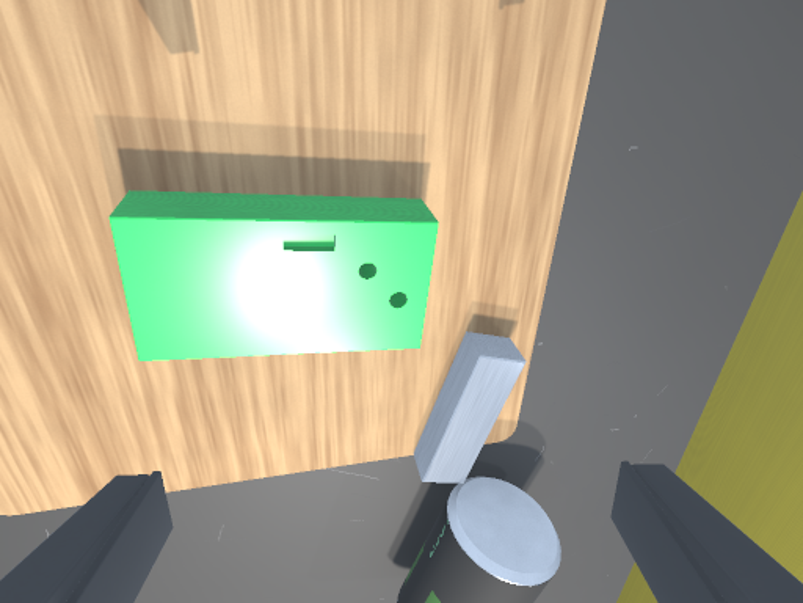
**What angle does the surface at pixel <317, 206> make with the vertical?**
0°.

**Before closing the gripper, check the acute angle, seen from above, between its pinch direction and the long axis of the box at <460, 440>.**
72°.

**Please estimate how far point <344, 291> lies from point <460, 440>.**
12 cm.

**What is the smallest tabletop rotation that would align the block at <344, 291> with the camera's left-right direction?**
6°.

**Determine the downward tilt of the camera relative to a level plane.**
56°.

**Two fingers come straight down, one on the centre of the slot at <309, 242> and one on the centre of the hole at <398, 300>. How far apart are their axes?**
5 cm.

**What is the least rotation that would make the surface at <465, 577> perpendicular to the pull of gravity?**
53°.

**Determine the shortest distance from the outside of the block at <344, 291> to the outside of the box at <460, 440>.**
4 cm.

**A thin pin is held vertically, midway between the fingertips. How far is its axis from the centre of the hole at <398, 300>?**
3 cm.

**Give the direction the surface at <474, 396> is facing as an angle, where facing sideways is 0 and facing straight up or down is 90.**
90°.

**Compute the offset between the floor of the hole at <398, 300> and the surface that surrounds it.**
1 cm.

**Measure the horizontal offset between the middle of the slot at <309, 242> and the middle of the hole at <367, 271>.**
3 cm.

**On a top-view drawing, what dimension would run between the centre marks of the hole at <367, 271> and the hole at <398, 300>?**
2 cm.

